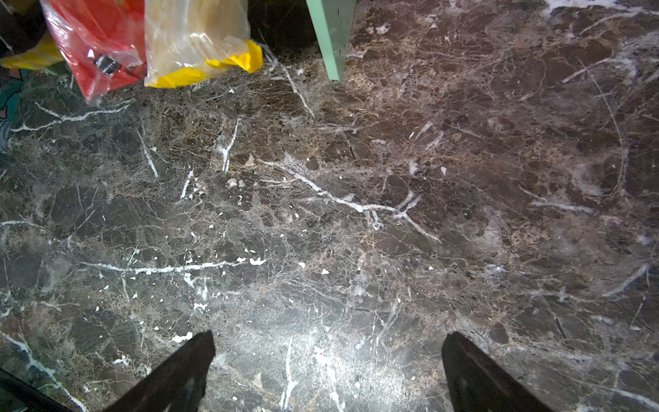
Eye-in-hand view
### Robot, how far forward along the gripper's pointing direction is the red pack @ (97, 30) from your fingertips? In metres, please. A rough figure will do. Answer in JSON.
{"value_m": 0.11}

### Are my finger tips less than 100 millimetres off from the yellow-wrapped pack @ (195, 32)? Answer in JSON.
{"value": false}

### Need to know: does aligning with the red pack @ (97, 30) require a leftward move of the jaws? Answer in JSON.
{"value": true}

